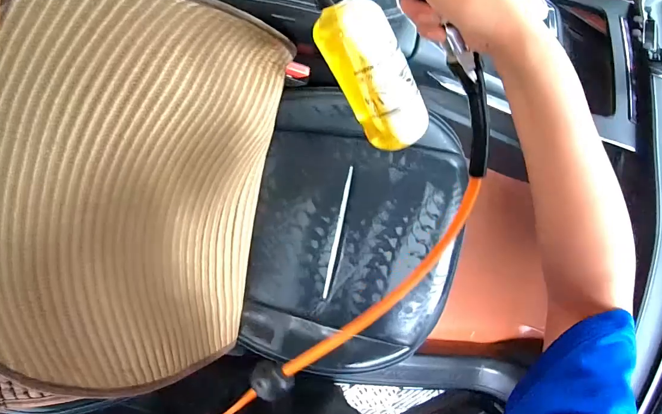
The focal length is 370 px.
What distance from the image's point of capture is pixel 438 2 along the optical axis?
0.184 meters

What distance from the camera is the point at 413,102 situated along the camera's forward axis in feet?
1.134

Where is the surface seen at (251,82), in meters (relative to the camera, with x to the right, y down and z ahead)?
(-0.099, -0.163, 0.452)

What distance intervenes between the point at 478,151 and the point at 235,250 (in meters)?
0.428

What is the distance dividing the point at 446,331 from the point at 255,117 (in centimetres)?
92.2

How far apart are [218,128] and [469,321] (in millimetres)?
975

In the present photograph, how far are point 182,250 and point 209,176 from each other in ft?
0.375

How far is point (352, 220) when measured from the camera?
0.636 m

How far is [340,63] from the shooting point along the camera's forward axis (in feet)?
1.035

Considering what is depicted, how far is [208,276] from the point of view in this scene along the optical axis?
53.8cm

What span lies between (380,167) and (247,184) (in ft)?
0.742

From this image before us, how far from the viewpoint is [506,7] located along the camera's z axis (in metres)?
0.165

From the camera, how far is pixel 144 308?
16.38 inches

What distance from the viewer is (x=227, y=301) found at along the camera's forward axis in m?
0.572

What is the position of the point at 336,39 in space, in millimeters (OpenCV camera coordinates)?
(9, -145, 298)

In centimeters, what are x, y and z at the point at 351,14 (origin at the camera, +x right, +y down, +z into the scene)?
(2.3, -16.4, 28.6)

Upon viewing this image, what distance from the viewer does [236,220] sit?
582 millimetres

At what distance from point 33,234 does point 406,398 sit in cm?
159.3
